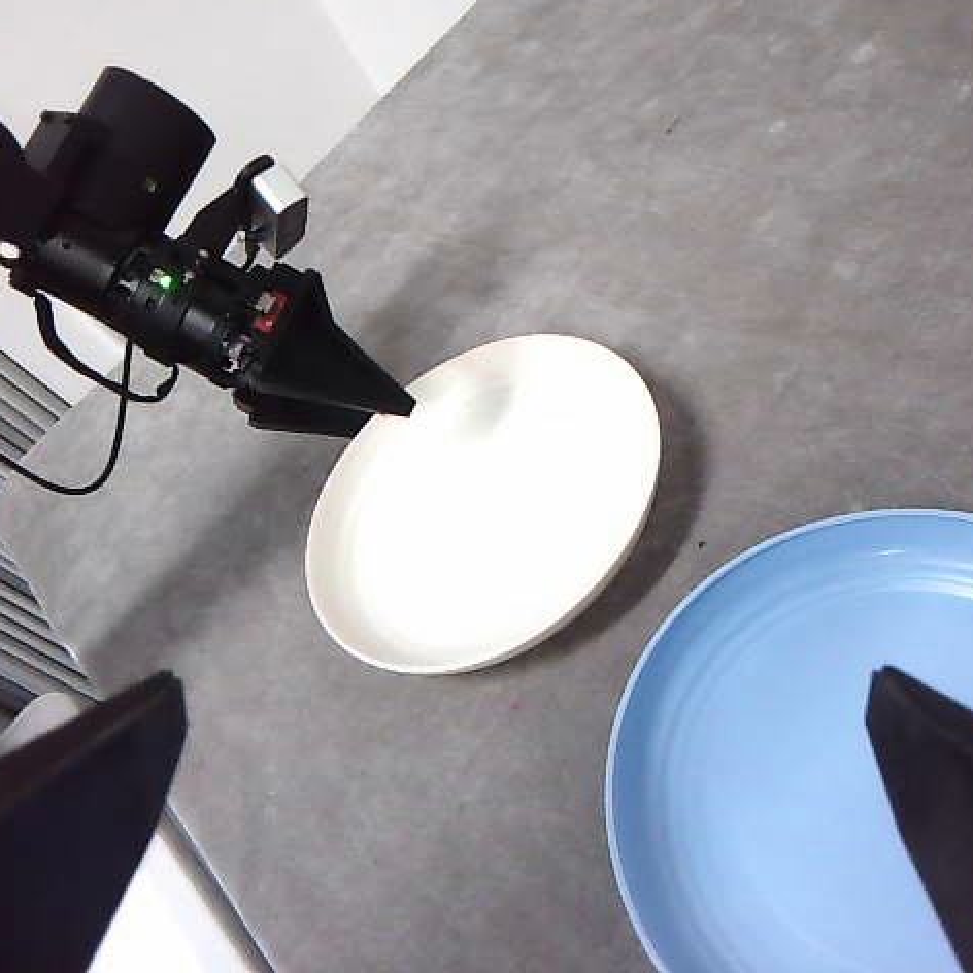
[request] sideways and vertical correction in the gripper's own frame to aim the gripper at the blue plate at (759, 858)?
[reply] Right 3.2 inches, down 6.7 inches
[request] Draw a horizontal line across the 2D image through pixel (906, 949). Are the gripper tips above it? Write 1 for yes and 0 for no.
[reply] 1
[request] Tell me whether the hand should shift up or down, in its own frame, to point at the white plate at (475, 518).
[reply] Down
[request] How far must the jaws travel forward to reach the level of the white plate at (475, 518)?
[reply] 13.1 inches
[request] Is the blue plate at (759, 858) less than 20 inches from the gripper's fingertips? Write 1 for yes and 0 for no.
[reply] 1
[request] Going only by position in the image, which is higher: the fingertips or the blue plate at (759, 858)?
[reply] The fingertips
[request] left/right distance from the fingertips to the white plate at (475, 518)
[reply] Left 1.0 inches
